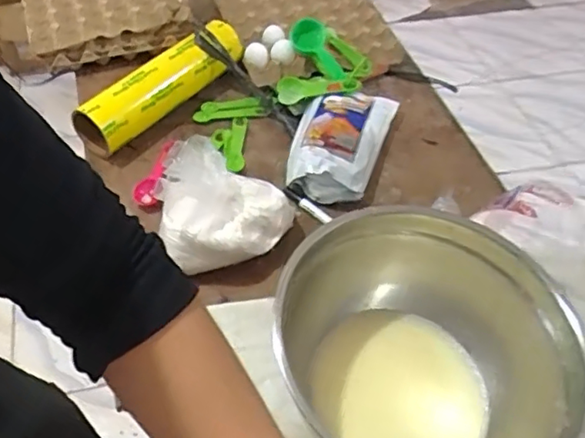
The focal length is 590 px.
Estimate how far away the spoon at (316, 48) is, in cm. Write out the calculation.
Edges: (305, 17), (333, 80)
True size parallel to the image plane ≈ 12.0 cm
Size in the image = √((333 - 305)² + (80 - 17)²) = 69 px
Depth = focal length × true size / size in the image = 590 × 12.0 / 69 = 102.6 cm
